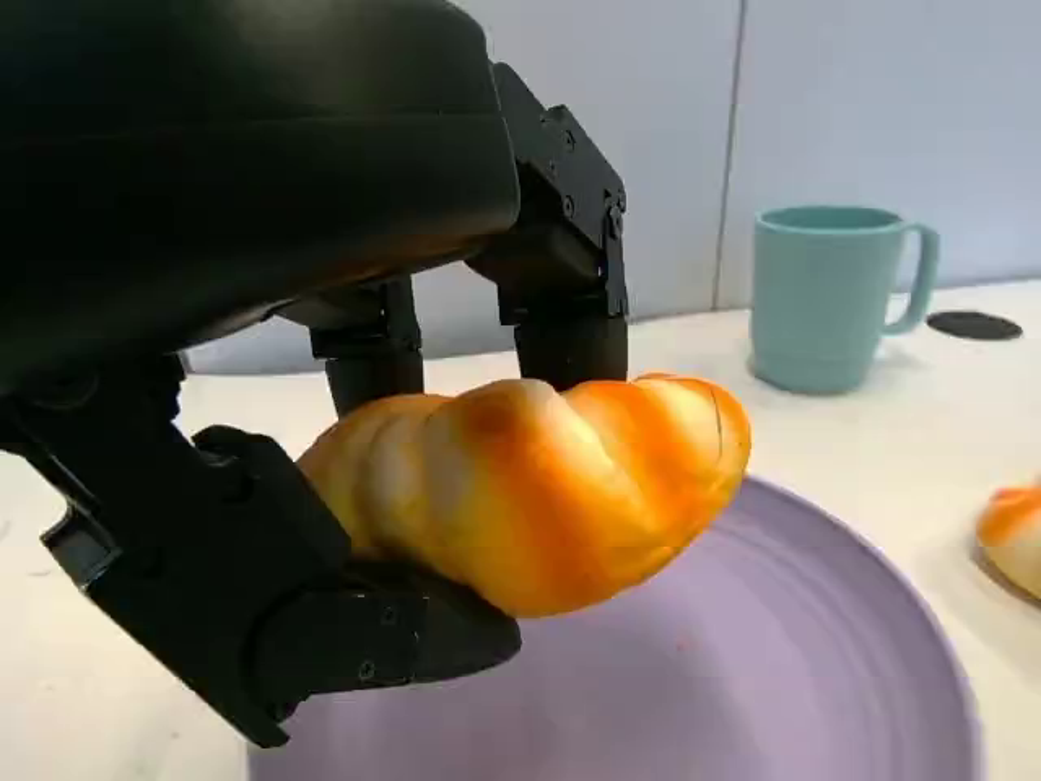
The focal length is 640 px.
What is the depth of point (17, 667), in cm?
21.0
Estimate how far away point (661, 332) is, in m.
0.406
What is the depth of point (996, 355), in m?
0.340
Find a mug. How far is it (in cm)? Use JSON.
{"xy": [830, 293], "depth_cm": 27.9}
